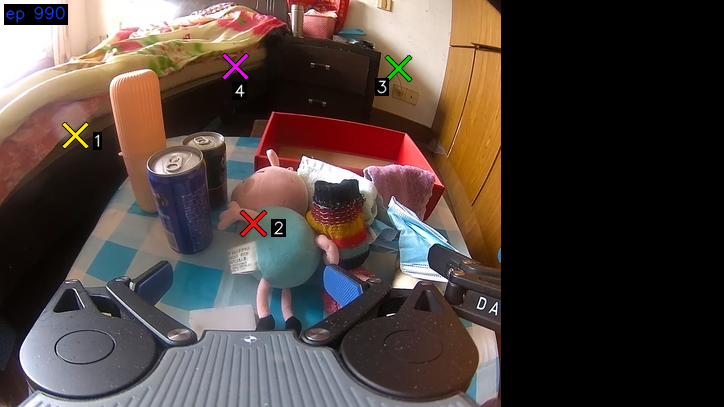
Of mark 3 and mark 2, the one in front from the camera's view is mark 2.
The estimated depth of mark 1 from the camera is three hundred sixty-two millimetres.
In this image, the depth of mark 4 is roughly seven hundred eighty-five millimetres.
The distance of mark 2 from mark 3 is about one thousand four hundred thirty millimetres.
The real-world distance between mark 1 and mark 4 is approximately six hundred sixty millimetres.
